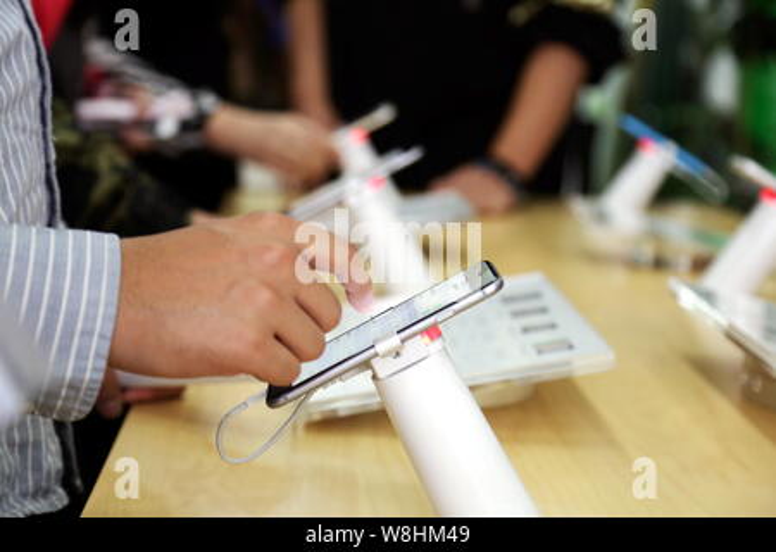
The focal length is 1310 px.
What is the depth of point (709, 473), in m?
0.737
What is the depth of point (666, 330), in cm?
98.7
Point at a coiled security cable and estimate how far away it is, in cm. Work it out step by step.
Pixel: (268, 442)
Edge pixels: (216, 449), (314, 392)
Size in the image = √((314 - 216)² + (449 - 392)²) = 113 px
True size ≈ 6.0 cm
Depth = focal length × true size / size in the image = 1310 × 6.0 / 113 = 69.6 cm
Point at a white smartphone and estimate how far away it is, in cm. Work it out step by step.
Pixel: (390, 325)
Edge pixels: (268, 399), (495, 269)
Size in the image = √((495 - 268)² + (399 - 269)²) = 262 px
True size ≈ 12.6 cm
Depth = focal length × true size / size in the image = 1310 × 12.6 / 262 = 63.0 cm
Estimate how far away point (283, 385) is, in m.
0.642
